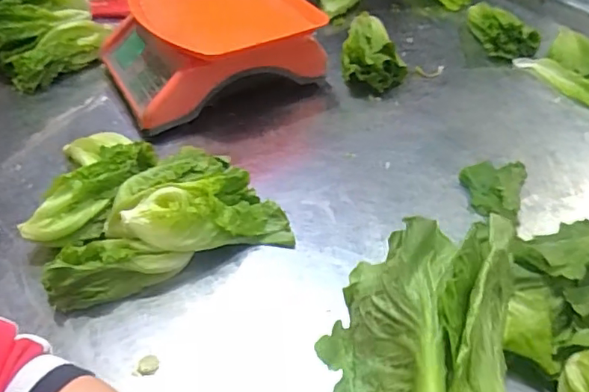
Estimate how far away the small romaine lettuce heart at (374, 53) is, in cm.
90.0
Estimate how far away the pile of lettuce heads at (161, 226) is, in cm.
66.7
